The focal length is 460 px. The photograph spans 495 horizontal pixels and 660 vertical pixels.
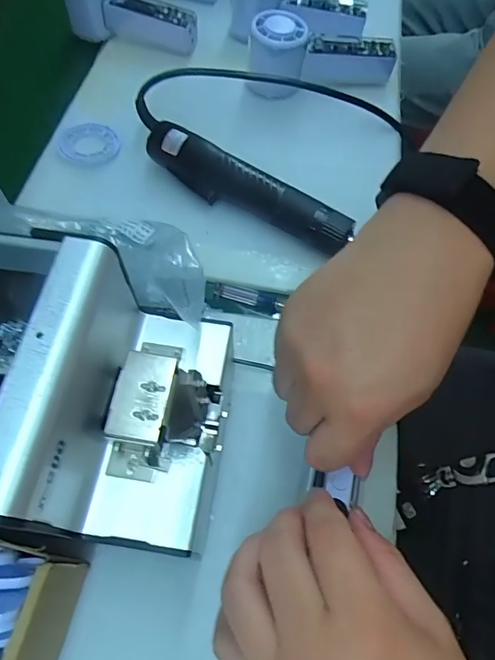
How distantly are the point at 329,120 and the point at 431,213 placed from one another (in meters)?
0.302

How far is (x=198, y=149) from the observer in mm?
398

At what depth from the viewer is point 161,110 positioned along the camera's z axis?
46.4cm

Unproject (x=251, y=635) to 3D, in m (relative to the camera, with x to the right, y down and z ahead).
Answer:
(0.002, 0.129, 0.193)

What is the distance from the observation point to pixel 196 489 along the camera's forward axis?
0.227m

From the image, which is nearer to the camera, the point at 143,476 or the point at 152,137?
the point at 143,476

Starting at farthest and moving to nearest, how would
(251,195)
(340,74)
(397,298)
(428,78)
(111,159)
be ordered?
1. (428,78)
2. (340,74)
3. (111,159)
4. (251,195)
5. (397,298)

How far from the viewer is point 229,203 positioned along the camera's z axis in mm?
402

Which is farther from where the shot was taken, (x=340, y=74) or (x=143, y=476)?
(x=340, y=74)

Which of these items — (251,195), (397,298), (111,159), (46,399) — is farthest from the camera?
(111,159)

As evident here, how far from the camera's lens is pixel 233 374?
1.087 feet

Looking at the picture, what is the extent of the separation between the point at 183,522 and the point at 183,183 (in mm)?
295

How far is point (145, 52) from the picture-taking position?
0.532m

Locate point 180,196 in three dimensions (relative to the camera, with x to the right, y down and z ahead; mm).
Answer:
(-60, -120, 411)

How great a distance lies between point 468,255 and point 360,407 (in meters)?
0.086

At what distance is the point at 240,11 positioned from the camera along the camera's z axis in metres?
0.513

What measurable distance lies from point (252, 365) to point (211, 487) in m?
0.089

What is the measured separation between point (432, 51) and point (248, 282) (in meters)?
0.604

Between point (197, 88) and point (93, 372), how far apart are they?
33.4 centimetres

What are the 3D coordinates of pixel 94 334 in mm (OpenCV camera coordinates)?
(-88, 3, 265)

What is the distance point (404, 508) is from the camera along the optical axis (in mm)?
411

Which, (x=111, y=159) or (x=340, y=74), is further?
(x=340, y=74)

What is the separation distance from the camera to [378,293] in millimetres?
219
